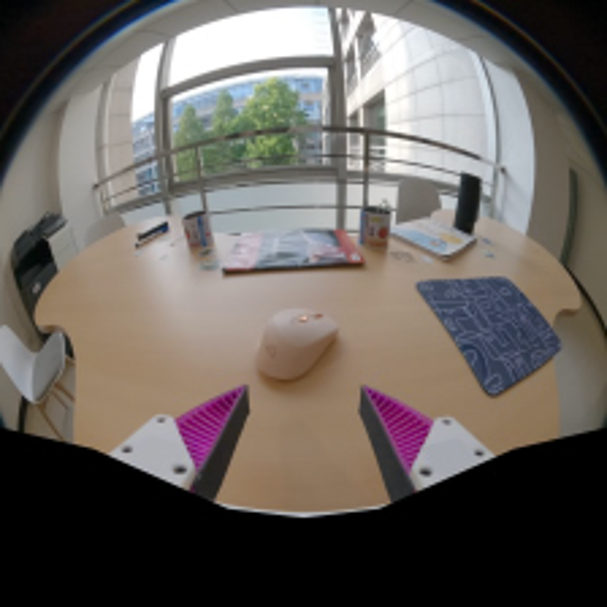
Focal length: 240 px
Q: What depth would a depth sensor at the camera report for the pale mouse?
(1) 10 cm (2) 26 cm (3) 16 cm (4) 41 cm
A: (2) 26 cm
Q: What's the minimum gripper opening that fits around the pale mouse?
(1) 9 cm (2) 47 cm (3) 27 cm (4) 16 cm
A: (1) 9 cm
